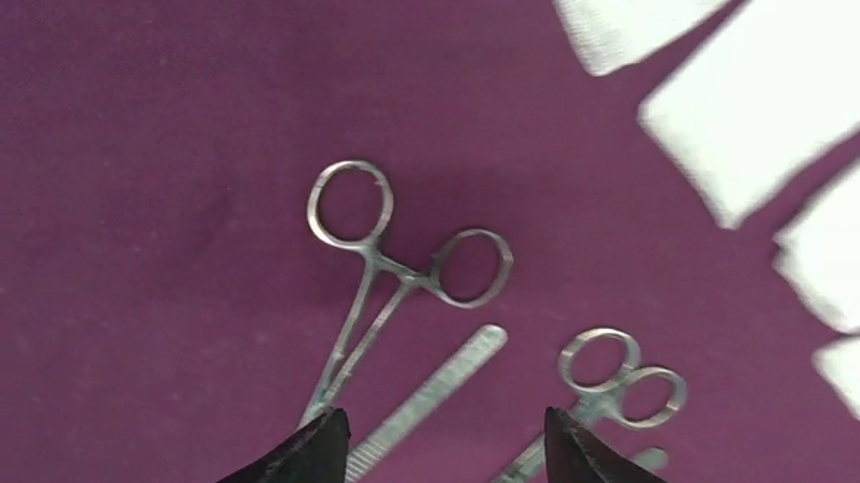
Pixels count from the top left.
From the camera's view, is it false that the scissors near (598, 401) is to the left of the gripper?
yes
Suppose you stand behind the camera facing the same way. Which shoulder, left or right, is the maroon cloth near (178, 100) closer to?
left
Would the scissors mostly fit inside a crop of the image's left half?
no
